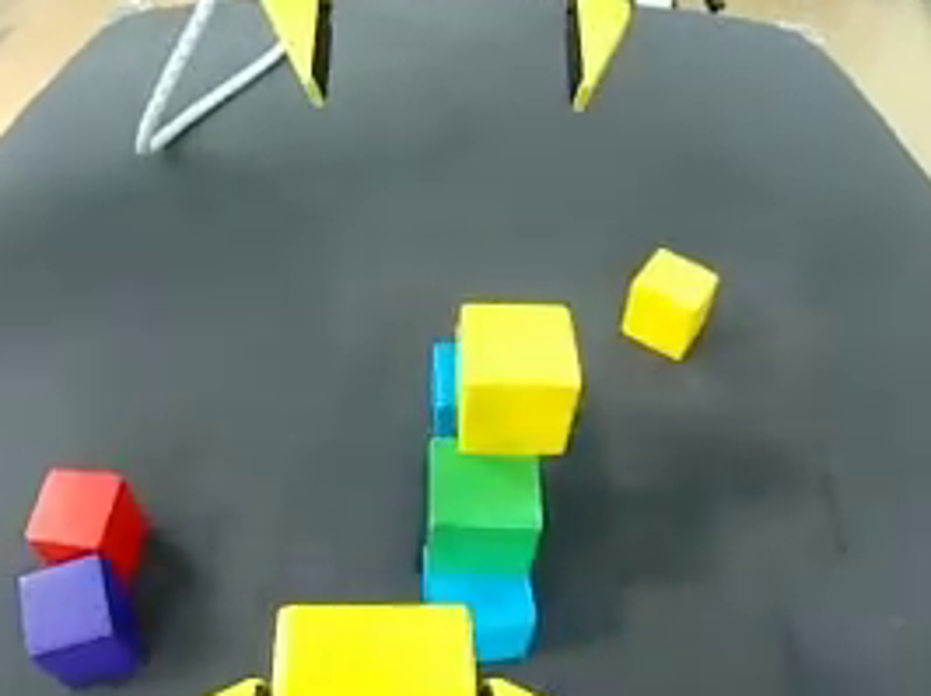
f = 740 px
From the camera's view, to catch the purple cube located at (78, 620) before it topples sideways into the yellow cube located at (512, 344), put the support on its left or right side? -> right
After rotating the image a quarter turn to the left, would the purple cube located at (78, 620) sit below or above the blue cube located at (498, 603)? -> below
Would it be a mistake to describe the blue cube located at (498, 603) as being to the right of the top red cube located at (85, 515) in this photo? -> no
